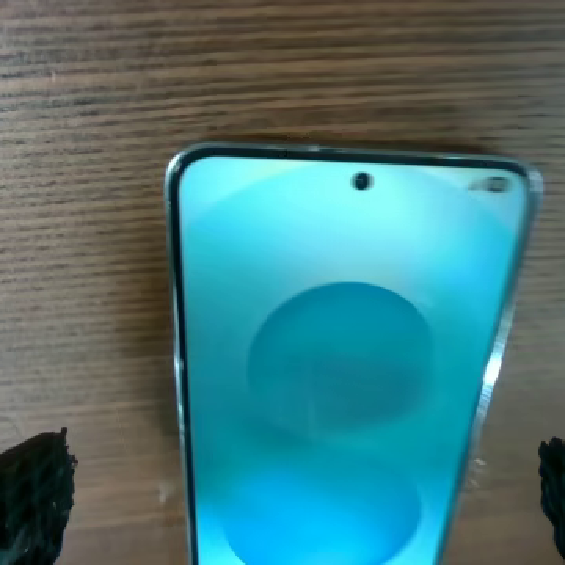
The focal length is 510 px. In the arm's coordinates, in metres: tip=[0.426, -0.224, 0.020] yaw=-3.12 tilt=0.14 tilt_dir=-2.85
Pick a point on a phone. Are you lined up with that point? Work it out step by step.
Phone: pixel (346, 248)
Where the gripper would land: (300, 392)
Offset right in the image ≈ 0.009 m
Offset up in the image ≈ 0.034 m
Image right, in the arm's axes = (cos(yaw), sin(yaw)) = (cos(-3.12), sin(-3.12)) = (-1.000, -0.022)
Image up, in the arm's axes = (-sin(yaw), cos(yaw)) = (0.022, -1.000)
Move = offset right · image right + offset up · image up = 0.009 · (-1.000, -0.022) + 0.034 · (0.022, -1.000) = (-0.008, -0.034) m
Target = tip + move = (0.426, -0.224) + (-0.008, -0.034) = (0.418, -0.258) m
Distance to move = √((-0.008)² + (-0.034)²) = 0.035 m
Lined up (within 0.02 m)? 0.035 ≥ 0.02, so no
